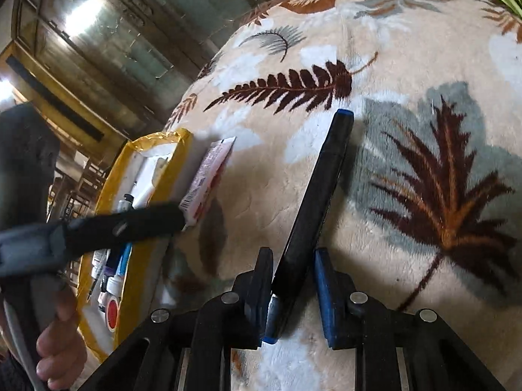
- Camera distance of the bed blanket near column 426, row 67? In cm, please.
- Roughly 13.5 cm.
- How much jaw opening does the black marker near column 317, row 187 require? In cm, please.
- Roughly 1.5 cm.
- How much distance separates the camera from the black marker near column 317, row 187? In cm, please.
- Roughly 12.5 cm.
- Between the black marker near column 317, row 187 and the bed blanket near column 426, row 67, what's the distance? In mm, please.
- Roughly 130 mm.
